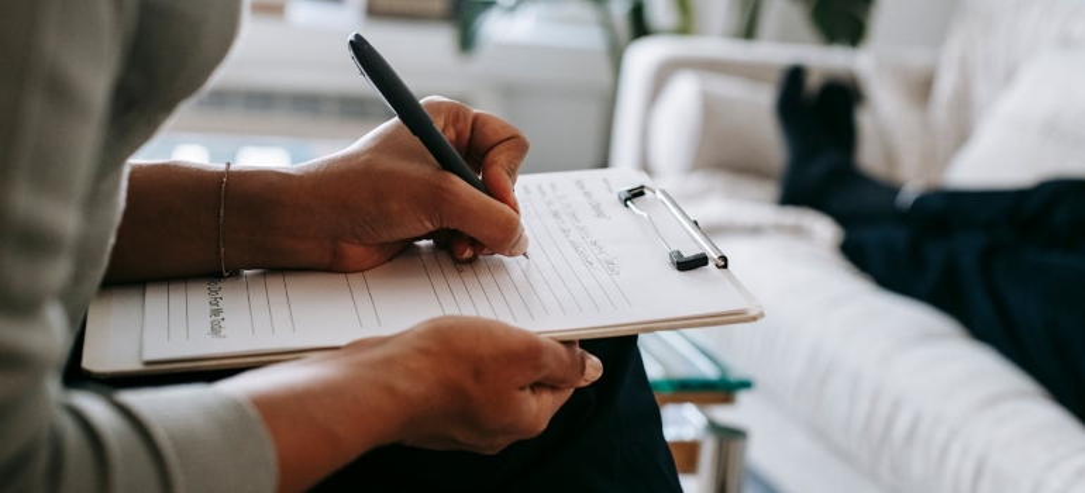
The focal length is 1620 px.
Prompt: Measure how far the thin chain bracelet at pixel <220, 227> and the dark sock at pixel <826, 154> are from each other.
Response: I get 1169 mm.

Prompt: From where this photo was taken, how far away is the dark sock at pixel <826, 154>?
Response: About 1913 mm from the camera.

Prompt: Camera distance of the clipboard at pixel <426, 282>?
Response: The clipboard at pixel <426, 282> sits about 861 mm away.

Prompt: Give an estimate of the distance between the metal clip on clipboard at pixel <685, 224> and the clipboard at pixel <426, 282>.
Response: It's about 165 mm.

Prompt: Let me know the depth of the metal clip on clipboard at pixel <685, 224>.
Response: 934 mm from the camera.

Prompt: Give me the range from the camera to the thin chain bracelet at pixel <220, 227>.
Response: It's 864 mm away.

